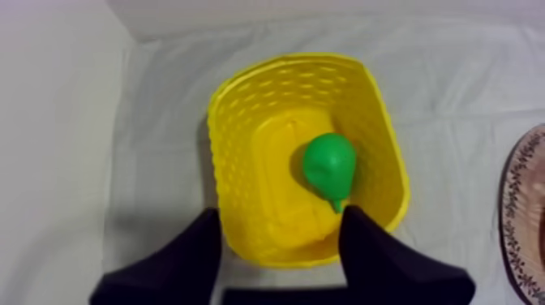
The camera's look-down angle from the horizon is 69 degrees.
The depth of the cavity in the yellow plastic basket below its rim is 4.3 in.
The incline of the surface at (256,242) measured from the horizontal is 78 degrees.
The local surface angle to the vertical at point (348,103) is 16 degrees.
